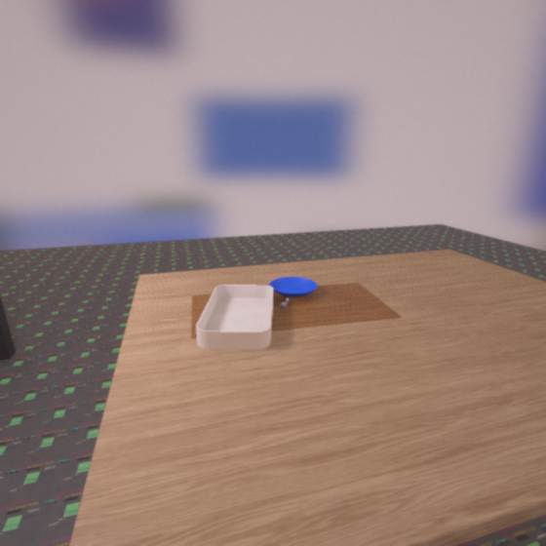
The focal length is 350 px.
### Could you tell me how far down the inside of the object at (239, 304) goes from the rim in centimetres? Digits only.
4.3

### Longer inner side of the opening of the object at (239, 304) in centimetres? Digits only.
29.6

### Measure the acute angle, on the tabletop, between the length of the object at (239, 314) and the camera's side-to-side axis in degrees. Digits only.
88

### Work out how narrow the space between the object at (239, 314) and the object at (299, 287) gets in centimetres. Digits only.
1.6

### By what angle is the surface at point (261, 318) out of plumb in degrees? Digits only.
90

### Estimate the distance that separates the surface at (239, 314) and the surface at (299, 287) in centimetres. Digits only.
27.6

